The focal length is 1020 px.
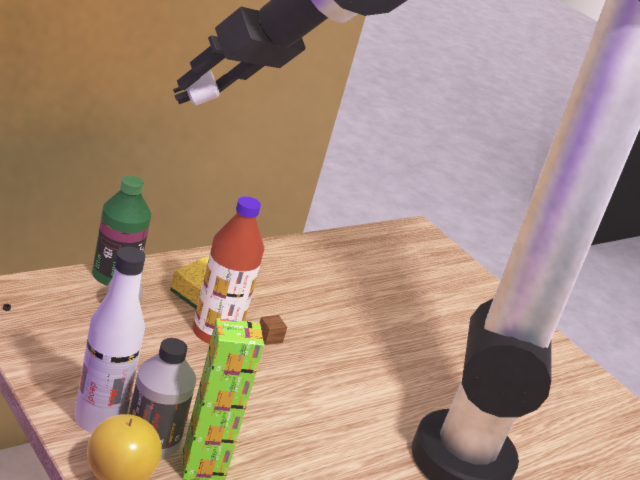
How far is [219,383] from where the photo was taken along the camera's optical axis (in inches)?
42.31

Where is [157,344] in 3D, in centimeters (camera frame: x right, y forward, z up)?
(-21.3, 133.4, -13.7)

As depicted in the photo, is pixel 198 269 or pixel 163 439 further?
pixel 198 269

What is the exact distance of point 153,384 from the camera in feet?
3.645

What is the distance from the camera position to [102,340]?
110.2 centimetres

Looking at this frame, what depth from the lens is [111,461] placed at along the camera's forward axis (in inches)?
41.96

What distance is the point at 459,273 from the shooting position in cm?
169.7

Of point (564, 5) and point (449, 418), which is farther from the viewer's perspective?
point (564, 5)

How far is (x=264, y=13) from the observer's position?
102.7 cm

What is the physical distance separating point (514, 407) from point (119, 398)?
0.451m

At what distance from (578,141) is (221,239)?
483 mm

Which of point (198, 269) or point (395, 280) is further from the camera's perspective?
point (395, 280)

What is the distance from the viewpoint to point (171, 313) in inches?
55.08

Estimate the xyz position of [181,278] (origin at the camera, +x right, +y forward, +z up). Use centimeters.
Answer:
(-19.4, 142.0, -5.4)

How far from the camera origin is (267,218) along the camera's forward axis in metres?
2.075

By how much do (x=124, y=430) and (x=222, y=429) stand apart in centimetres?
10.6

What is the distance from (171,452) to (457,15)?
455.6 centimetres
